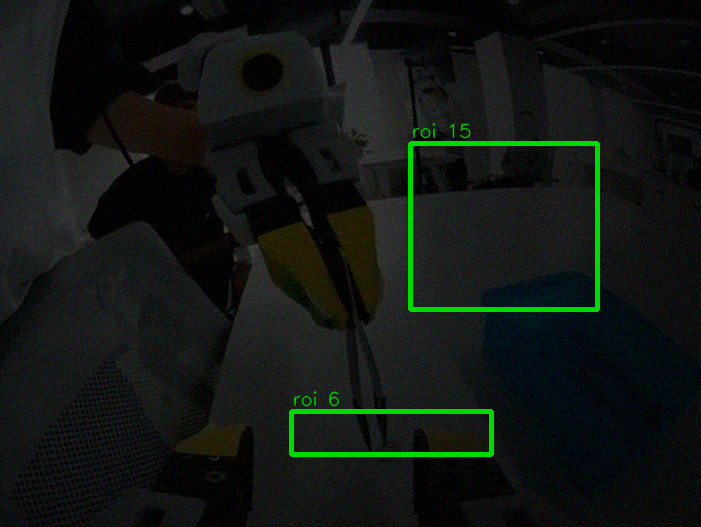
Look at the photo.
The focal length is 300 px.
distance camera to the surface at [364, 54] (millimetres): 3605
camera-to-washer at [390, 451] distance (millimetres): 154
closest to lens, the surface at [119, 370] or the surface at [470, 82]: surface at [119, 370]
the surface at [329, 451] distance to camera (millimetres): 159
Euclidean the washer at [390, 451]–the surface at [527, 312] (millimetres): 161
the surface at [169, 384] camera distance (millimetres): 205
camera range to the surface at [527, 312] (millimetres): 221
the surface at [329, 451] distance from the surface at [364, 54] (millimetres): 4699
